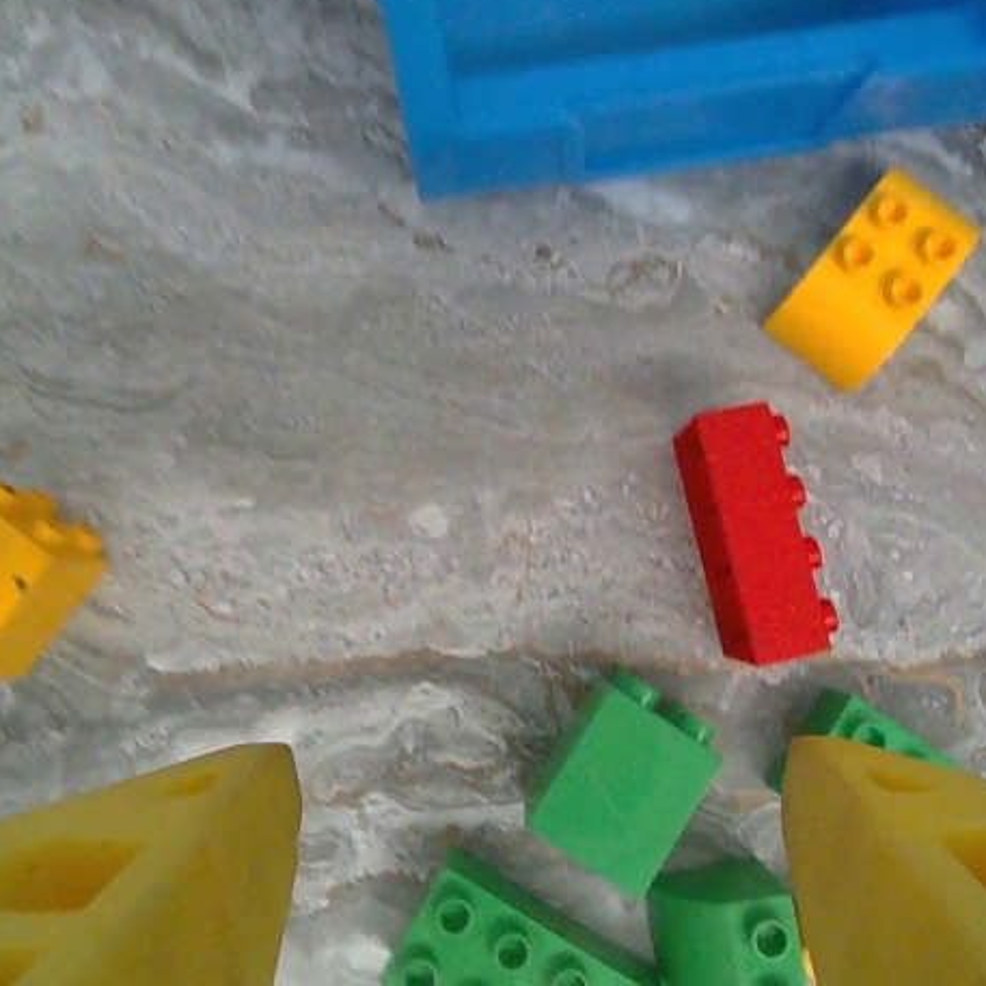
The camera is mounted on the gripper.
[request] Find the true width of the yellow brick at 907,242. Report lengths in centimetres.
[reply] Looks like 3 centimetres.
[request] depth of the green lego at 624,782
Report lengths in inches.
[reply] Maybe 8 inches.
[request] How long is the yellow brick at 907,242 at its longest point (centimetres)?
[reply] About 6 centimetres.
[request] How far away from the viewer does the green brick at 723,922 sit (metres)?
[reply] Roughly 0.20 metres.
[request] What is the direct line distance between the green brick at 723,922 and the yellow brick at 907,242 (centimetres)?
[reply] It comes to 18 centimetres.
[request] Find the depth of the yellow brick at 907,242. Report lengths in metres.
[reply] It's 0.23 metres away.
